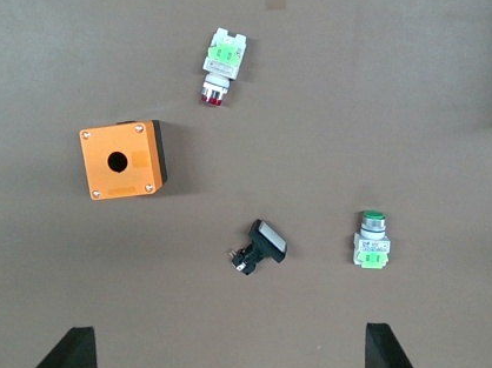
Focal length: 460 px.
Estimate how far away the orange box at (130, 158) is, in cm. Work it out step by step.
Actual size ~ 8.4 cm
Edge pixels: (84, 166), (162, 154)
Size in the image = sqrt((162 - 84)**2 + (166 - 154)**2) = 79 px
Depth = focal length * actual size / size in the image = 460 * 8.4 / 79 = 48.9 cm
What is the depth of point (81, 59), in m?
0.531
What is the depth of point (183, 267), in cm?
56.9
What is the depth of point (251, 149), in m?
0.545
